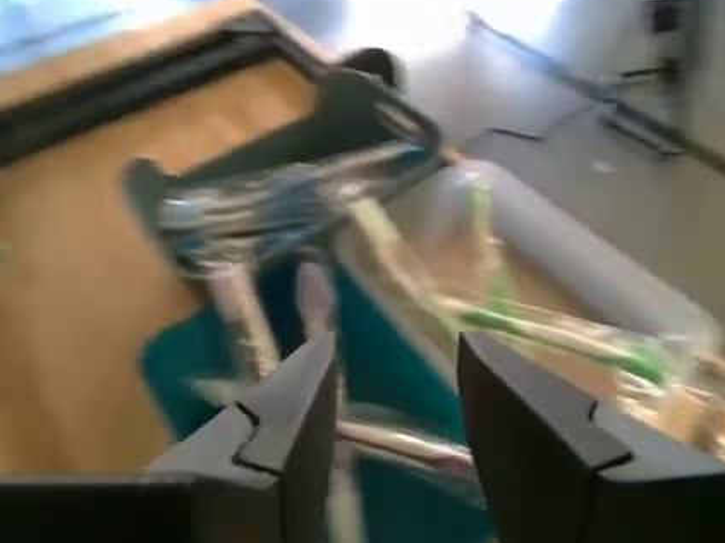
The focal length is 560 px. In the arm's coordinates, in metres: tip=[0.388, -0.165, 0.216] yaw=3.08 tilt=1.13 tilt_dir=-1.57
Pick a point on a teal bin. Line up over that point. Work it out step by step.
Teal bin: at (428, 530)
Spot straight below the gripper: below the picture
Gap right in the picture: about 0.002 m
Gap up in the picture: about 0.025 m
Picture right, in the arm's axes = (cos(yaw), sin(yaw)) = (cos(3.08), sin(3.08)) = (-0.998, 0.062)
Picture up, in the arm's axes = (-sin(yaw), cos(yaw)) = (-0.062, -0.998)
Move = gap right * picture right + gap up * picture up = 0.002 * (-0.998, 0.062) + 0.025 * (-0.062, -0.998) = (-0.004, -0.025) m
Target = tip + move = (0.388, -0.165) + (-0.004, -0.025) = (0.384, -0.190) m
Distance to move = sqrt((-0.004)^2 + (-0.025)^2) = 0.025 m
Lined up already (within 0.02 m)? 0.025 >= 0.02, so no
